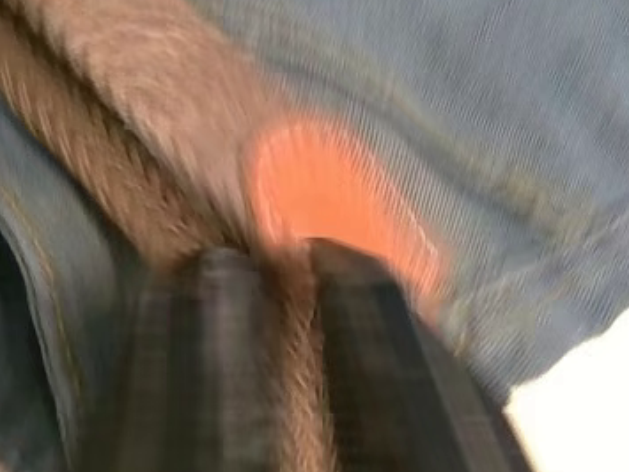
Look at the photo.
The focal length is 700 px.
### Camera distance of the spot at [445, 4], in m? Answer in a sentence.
The spot at [445, 4] appears at a camera distance of 0.181 m.

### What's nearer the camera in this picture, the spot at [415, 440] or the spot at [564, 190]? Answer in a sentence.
The spot at [415, 440] and the spot at [564, 190] differ in depth, and the closer of them is the spot at [415, 440].

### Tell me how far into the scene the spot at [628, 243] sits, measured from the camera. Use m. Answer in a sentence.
The distance from the camera to the spot at [628, 243] is 0.201 m.

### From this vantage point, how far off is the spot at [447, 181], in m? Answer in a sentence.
The distance between the lens and the spot at [447, 181] is 0.171 m.

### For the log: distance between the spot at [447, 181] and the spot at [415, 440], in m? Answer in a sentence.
The vector from the spot at [447, 181] to the spot at [415, 440] has a length of 0.112 m.

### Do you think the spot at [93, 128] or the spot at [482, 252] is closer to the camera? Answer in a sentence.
Out of the spot at [93, 128] and the spot at [482, 252], closest to the camera is the spot at [93, 128].

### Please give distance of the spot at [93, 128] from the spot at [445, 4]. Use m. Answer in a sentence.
The distance of the spot at [93, 128] from the spot at [445, 4] is about 0.112 m.

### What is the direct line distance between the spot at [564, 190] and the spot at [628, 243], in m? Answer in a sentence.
The spot at [628, 243] lies at a distance from the spot at [564, 190] of about 0.027 m.

